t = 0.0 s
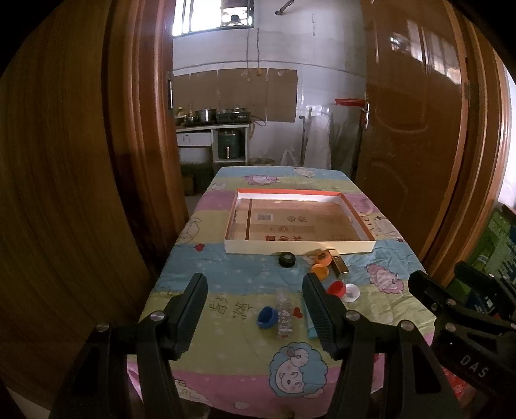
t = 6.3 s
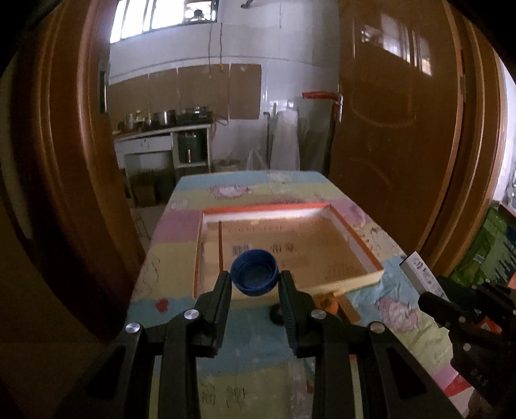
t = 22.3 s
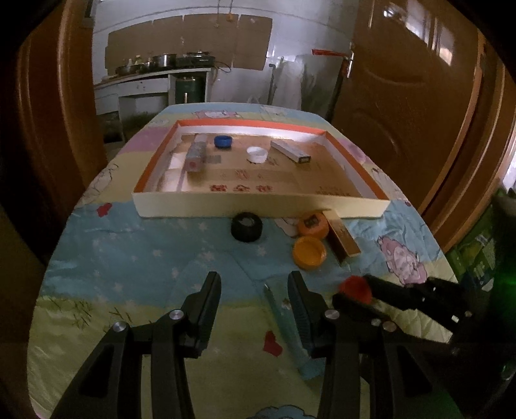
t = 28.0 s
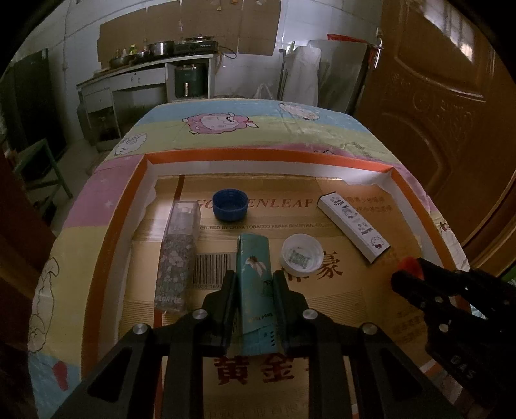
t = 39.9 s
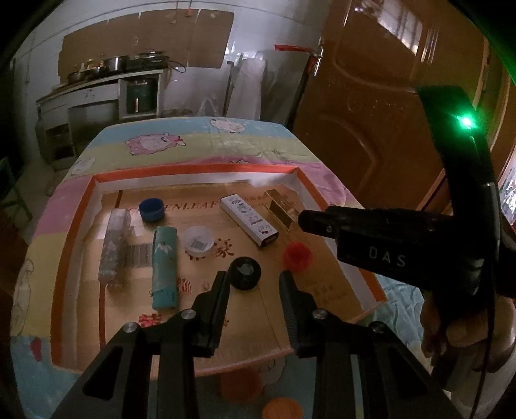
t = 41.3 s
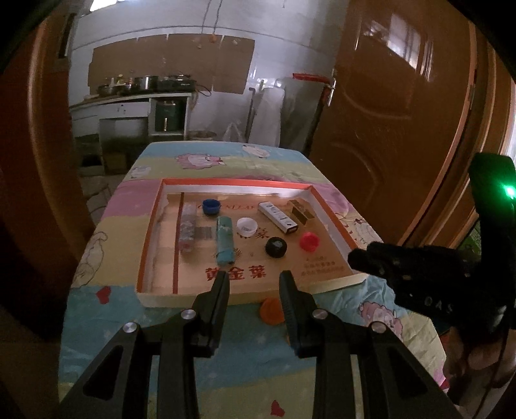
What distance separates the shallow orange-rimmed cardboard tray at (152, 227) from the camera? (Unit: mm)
246
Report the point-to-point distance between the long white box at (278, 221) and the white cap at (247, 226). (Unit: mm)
54
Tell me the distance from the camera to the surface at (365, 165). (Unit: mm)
712
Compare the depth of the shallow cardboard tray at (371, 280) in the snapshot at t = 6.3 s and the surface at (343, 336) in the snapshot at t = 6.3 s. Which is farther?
shallow cardboard tray at (371, 280) in the snapshot at t = 6.3 s
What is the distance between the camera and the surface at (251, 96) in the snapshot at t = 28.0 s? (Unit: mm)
1607
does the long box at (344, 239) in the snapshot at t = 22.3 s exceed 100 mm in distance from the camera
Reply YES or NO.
YES
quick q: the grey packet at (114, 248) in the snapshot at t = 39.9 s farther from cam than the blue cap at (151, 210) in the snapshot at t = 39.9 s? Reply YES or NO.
NO
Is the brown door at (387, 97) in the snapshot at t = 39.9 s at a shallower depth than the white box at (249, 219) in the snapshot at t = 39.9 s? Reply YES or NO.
NO
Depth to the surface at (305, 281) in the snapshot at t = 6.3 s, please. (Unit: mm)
296
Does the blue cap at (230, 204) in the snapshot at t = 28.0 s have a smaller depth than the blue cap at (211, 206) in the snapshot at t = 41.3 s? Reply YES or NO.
YES
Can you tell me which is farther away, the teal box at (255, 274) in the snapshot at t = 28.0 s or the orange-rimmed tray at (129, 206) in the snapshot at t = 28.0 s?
orange-rimmed tray
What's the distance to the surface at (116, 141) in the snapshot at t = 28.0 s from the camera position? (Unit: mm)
1351
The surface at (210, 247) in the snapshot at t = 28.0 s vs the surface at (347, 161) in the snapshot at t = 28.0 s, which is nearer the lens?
surface at (210, 247) in the snapshot at t = 28.0 s
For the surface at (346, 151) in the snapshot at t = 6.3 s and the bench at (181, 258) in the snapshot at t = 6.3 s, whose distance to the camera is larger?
surface at (346, 151) in the snapshot at t = 6.3 s
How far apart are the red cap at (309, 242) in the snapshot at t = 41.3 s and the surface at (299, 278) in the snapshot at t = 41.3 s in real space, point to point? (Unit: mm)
64
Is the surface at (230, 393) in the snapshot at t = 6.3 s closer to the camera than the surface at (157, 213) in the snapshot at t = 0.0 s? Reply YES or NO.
YES
